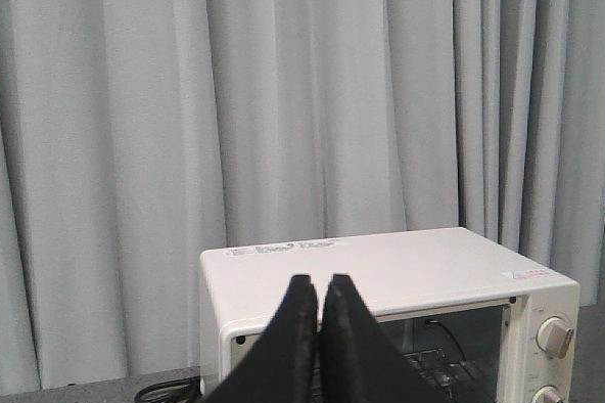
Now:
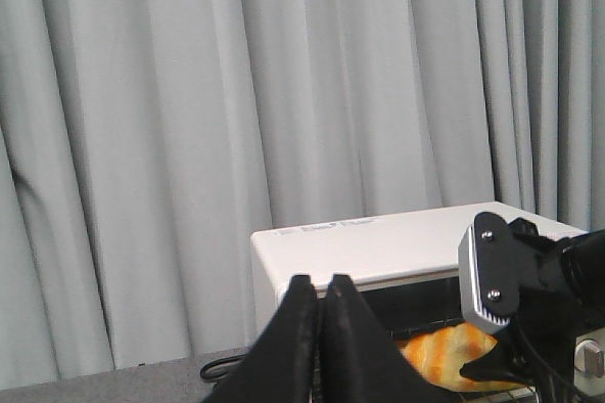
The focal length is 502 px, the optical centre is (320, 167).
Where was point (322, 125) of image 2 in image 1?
[286, 134]
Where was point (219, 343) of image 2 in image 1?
[160, 362]
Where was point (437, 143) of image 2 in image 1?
[405, 159]
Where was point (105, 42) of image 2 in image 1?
[48, 29]
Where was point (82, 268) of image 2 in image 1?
[8, 279]
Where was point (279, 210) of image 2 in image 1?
[234, 222]
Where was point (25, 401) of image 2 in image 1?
out of view
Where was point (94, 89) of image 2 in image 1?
[32, 81]
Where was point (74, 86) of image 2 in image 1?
[9, 76]
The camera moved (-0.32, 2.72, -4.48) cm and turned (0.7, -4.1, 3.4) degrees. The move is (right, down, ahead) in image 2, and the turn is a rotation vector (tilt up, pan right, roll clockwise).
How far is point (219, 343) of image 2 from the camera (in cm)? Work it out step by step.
Match in image 1: (160, 362)
Lens distortion: small
Without the rotation = (160, 362) rotated by (-0.7, 4.1, -3.4) degrees = (210, 373)
Parallax in y = 373 - 343 = 30 px
Pixels from centre = 373 - 167 = 206 px
Depth = (focal length · move down - pixels from centre · move ahead) / parallax = (502 · 2.72 - 206 · (-4.48)) / 30 = (1365.44 - (-922.88)) / 30 = 2288.32 / 30 = 76.3 cm
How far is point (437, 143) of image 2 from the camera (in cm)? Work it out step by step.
Match in image 1: (405, 159)
Lens distortion: small
Without the rotation = (405, 159) rotated by (-0.7, 4.1, -3.4) degrees = (442, 159)
Parallax in y = 159 - 143 = 16 px
Pixels from centre = 159 - 167 = -8 px
Depth = (focal length · move down - pixels from centre · move ahead) / parallax = (502 · 2.72 - (-8) · (-4.48)) / 16 = (1365.44 - 35.84) / 16 = 1329.6 / 16 = 83.1 cm
